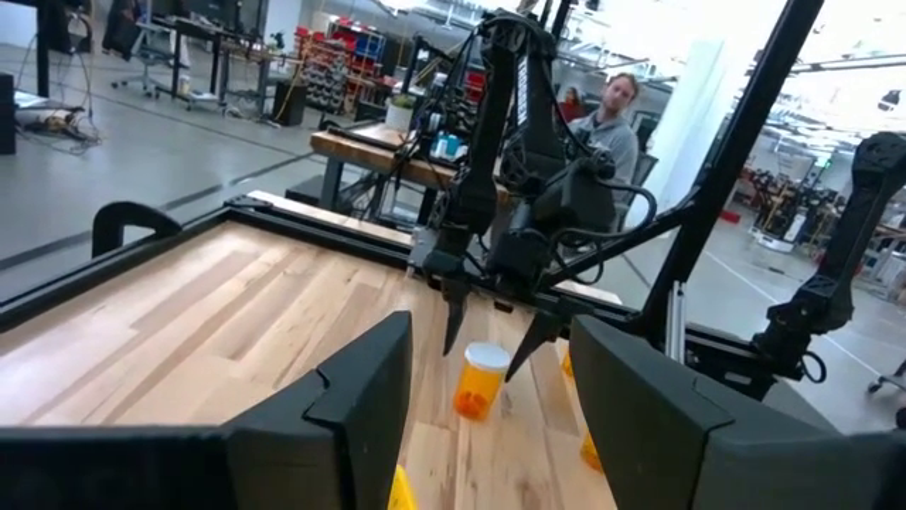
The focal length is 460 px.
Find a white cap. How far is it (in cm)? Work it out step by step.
Position in the image: (486, 354)
Edge pixels: (465, 351), (509, 362)
Size in pixels = √((509 − 465)² + (362 − 351)²) = 45 px
True size ≈ 4.5 cm
Depth = focal length × true size ÷ size in pixels = 460 × 4.5 ÷ 45 = 46.0 cm
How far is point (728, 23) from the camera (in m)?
4.137
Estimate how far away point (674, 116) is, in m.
4.428
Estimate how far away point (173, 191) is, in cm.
303.1
